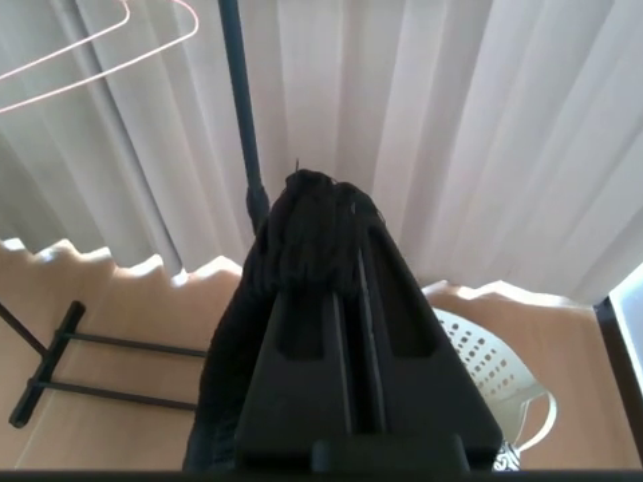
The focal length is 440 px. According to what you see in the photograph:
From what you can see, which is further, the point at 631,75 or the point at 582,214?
the point at 582,214

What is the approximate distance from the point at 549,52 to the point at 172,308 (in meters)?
1.28

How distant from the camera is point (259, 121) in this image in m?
1.04

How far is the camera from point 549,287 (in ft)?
4.67

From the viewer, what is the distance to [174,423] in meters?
1.23

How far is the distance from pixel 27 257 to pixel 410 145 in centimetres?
146.5

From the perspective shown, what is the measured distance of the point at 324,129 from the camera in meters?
1.04

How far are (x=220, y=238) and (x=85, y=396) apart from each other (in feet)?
2.05

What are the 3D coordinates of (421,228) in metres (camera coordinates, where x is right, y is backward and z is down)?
(0.287, -1.273, -0.038)

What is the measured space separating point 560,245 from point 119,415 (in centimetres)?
136.1

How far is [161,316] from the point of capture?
57.16 inches

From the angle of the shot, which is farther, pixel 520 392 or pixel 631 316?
pixel 631 316

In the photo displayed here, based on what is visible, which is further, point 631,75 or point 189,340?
point 189,340

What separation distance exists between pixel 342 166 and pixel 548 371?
907 millimetres

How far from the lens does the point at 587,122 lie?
36.75 inches

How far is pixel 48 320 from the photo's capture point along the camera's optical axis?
1.43 m

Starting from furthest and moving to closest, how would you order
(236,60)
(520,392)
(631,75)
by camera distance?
(520,392) → (631,75) → (236,60)

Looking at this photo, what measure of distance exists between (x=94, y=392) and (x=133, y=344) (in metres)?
0.17

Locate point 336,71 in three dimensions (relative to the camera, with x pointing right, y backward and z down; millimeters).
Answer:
(32, -926, -361)

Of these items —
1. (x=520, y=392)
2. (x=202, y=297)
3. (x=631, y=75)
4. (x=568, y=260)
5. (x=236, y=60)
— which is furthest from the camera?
(x=202, y=297)

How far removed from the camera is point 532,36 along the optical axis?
808 mm

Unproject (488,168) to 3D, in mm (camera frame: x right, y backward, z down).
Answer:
(402, -1065, -177)

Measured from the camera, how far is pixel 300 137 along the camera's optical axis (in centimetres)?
105.7
